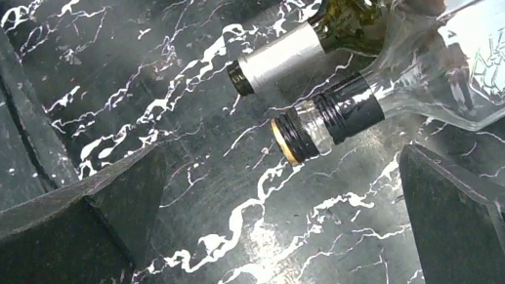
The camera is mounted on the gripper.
Operator: Am I to the right of the wine bottle at <458, 69>, meaning I should slide left? Return JSON.
Robot: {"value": false}
Operator: How far ahead of the fingertips, along the approach axis, is the wine bottle at <458, 69> in inches? Return JSON.
Robot: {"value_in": 2.0}
